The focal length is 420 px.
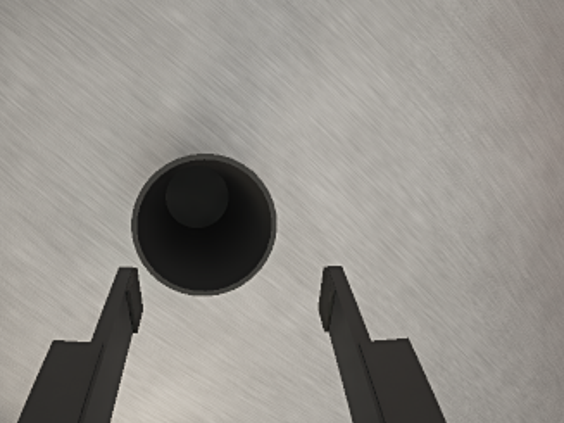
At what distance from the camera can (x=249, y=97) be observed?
0.316m

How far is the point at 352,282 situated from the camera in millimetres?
366

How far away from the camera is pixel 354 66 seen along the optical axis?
33.1 cm

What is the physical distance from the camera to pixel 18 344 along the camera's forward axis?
0.306m

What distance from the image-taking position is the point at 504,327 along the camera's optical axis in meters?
0.426

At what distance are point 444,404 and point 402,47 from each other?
1.240 ft

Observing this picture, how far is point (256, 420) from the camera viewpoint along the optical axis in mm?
373

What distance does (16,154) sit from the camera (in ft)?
0.919

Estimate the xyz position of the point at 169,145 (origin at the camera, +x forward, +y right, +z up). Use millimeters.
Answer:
(309, -84, 50)

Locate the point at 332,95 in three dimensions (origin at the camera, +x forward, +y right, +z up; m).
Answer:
(0.331, 0.041, 0.092)

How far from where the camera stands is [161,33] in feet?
0.954

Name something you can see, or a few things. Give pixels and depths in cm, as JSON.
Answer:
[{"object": "cup", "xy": [204, 225], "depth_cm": 32.2}]
